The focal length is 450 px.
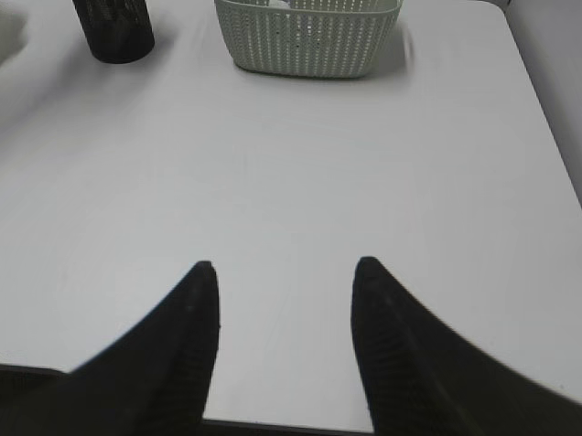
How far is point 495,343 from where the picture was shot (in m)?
0.336

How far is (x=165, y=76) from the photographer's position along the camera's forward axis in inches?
20.00

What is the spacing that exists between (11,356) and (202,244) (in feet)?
0.508

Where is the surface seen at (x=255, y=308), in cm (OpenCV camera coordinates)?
(-2.7, 7.0, 34.8)

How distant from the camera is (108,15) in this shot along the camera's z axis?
1.582 feet

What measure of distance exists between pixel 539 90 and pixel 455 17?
0.150 metres

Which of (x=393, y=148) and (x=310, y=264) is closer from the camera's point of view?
(x=310, y=264)

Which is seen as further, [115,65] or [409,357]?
[115,65]

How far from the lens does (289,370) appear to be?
1.056 feet

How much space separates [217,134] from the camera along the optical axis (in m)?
0.457

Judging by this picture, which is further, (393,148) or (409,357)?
(393,148)

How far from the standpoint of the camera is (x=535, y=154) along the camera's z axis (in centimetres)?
44.8

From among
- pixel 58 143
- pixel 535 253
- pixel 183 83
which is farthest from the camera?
pixel 183 83

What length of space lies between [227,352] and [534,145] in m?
0.361

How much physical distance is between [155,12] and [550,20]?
0.491m

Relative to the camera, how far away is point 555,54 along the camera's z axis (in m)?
0.514

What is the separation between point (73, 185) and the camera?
0.413 meters

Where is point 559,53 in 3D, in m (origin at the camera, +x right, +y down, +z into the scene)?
(0.306, -0.188, 0.507)

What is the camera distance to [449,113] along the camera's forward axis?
18.95 inches

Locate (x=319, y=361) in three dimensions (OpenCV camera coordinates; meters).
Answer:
(0.021, 0.103, 0.326)

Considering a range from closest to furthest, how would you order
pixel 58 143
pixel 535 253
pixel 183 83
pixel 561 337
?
pixel 561 337
pixel 535 253
pixel 58 143
pixel 183 83

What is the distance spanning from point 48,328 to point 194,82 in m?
0.295

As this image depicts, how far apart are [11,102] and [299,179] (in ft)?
1.054
